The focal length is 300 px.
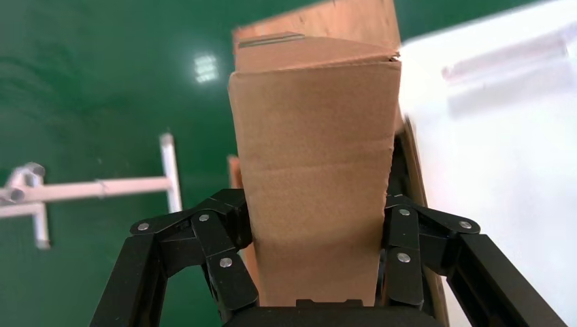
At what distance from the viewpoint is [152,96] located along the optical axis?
703 millimetres

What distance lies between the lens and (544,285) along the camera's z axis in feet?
1.757

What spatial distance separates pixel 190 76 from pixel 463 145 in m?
0.581

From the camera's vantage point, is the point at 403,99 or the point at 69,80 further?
the point at 69,80

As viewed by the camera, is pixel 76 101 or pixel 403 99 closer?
pixel 403 99

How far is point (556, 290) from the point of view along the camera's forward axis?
1.740ft

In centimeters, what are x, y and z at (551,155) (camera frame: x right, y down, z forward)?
(45.0, -2.0, 50.4)

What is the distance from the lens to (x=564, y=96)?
1.601ft

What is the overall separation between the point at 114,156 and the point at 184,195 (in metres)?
0.223

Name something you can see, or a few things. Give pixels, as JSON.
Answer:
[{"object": "small box", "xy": [312, 137]}]

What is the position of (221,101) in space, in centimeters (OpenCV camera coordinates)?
(-15.1, -14.5, 65.8)

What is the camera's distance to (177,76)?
0.678 metres

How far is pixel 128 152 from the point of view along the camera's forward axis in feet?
2.439

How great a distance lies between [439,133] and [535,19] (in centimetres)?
23.2

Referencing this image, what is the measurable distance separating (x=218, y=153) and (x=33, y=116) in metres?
0.576

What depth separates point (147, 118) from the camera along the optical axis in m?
0.716

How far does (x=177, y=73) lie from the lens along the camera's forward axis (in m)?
0.677

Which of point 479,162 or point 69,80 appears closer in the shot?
point 479,162
